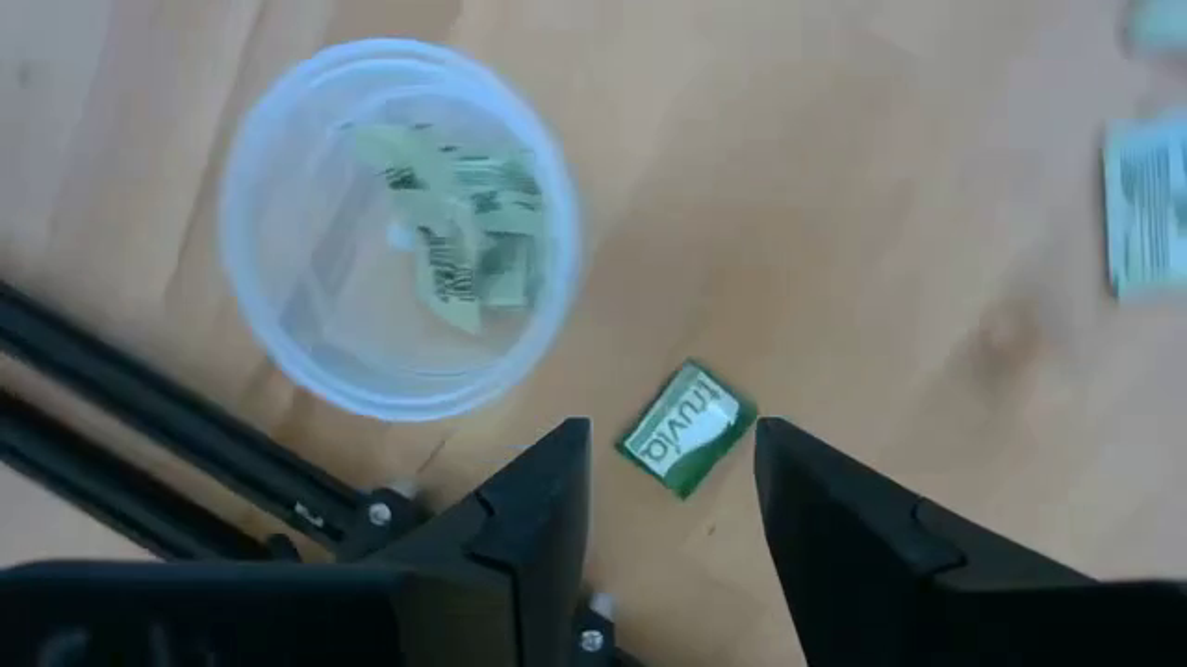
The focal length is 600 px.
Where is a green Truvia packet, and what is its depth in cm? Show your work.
Location: (698, 417)
Endpoints: (652, 473), (724, 385)
Size in pixels = sqrt((724 - 652)**2 + (473 - 385)**2) = 114 px
Real size ~ 4.9 cm
Depth = focal length * real size / size in pixels = 600 * 4.9 / 114 = 25.8 cm
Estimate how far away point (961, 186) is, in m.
0.222
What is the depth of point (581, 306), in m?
0.251
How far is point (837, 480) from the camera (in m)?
0.078
